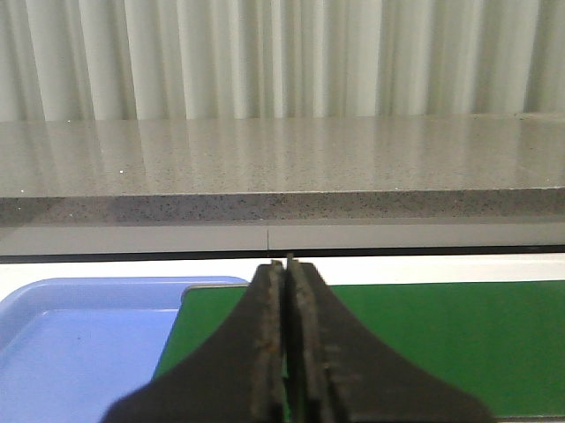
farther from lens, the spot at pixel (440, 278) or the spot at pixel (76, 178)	The spot at pixel (76, 178)
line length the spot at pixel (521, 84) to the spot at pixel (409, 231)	65.1 centimetres
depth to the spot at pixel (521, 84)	101.1 centimetres
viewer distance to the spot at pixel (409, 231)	58.1 centimetres
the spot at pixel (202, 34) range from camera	100.7 centimetres
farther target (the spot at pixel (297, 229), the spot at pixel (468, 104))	The spot at pixel (468, 104)
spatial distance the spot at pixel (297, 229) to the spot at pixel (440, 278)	18.8 centimetres
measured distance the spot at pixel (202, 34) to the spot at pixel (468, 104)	64.6 centimetres
